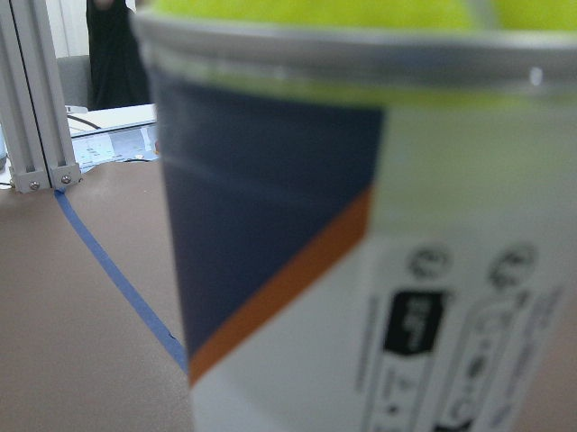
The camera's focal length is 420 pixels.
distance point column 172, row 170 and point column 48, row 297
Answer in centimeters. 21.8 centimeters.
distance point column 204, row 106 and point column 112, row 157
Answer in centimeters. 69.2 centimeters.
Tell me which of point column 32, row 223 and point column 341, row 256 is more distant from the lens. Point column 32, row 223.
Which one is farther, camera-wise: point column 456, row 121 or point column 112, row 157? Point column 112, row 157.
